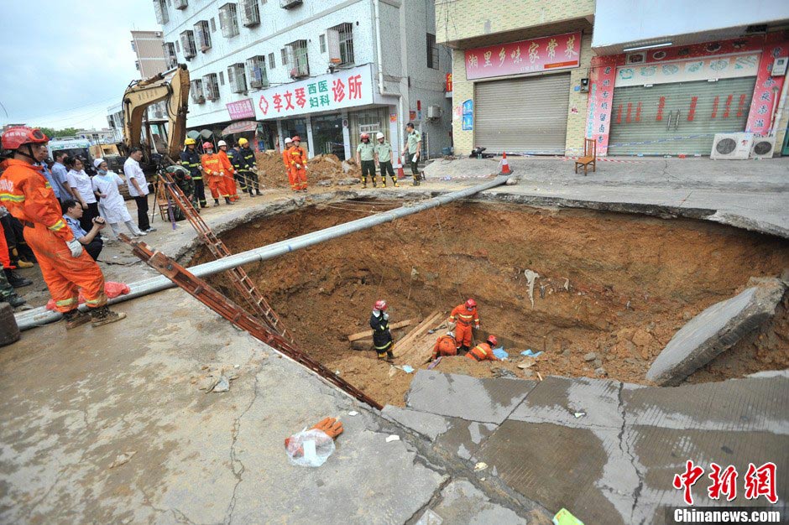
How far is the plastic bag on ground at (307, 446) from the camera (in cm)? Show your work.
Endpoints: (285, 448), (335, 448)
True span ≈ 31.3 cm
Span in the image = 335 - 285 = 50 px
Focal length ≈ 370 px
Distance = focal length · true span / span in the image = 370 · 31.3 / 50 = 231.6 cm
